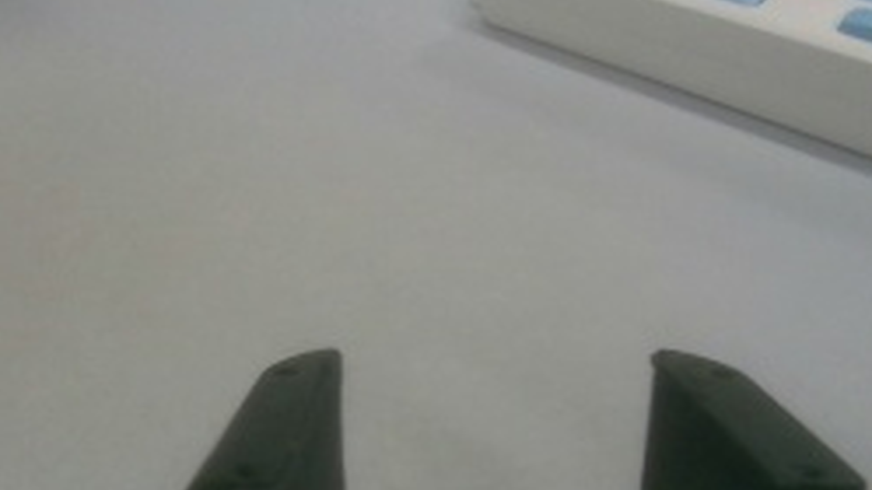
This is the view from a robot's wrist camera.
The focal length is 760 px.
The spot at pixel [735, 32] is twenty-five millimetres above the tabletop.
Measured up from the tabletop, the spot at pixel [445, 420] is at zero millimetres.
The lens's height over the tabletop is one hundred forty millimetres.
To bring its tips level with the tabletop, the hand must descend forty-nine millimetres.
